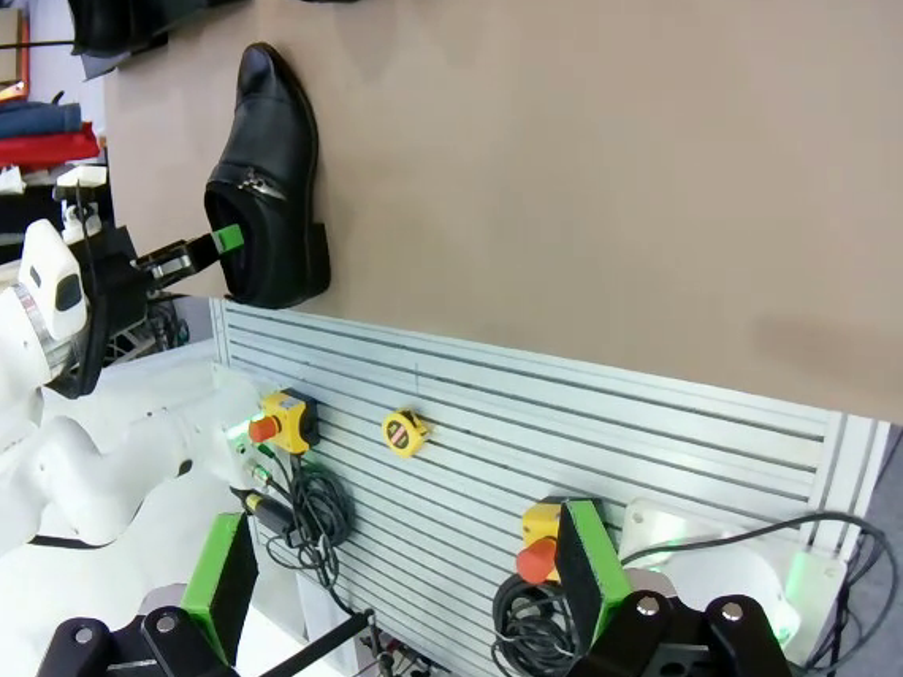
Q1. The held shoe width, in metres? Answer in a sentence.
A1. The breadth of the held shoe is about 0.103 m.

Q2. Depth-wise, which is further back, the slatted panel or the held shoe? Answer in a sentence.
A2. Measured from the camera, the farther of the slatted panel and the held shoe is the slatted panel.

